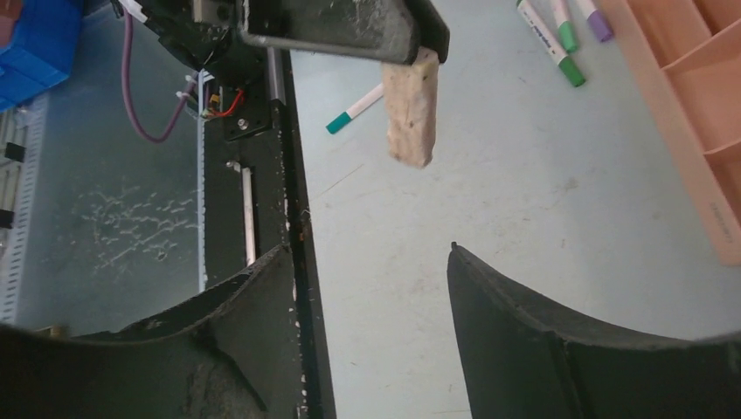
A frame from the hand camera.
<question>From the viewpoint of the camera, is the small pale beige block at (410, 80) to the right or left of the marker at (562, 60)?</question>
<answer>left</answer>
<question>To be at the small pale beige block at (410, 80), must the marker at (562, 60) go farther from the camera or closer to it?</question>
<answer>closer</answer>
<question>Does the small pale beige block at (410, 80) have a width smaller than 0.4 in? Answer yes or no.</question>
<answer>No.</answer>
